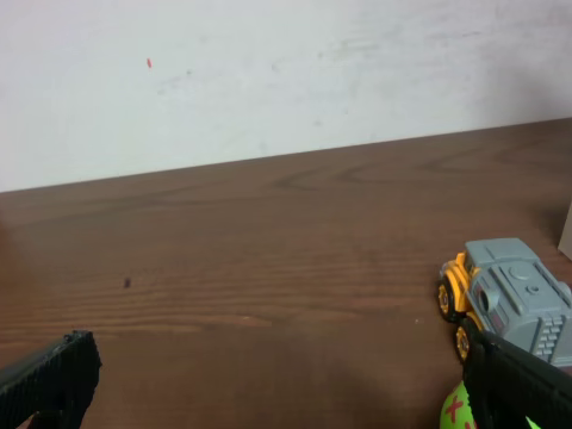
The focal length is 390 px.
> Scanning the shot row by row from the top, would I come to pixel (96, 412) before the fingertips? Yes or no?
No
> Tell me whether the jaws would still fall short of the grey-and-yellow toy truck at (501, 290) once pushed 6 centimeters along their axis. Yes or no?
Yes
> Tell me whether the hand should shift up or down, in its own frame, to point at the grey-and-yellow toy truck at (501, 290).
Down
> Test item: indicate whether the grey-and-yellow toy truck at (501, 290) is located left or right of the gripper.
Right
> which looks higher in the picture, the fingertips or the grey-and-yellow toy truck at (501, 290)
The grey-and-yellow toy truck at (501, 290)
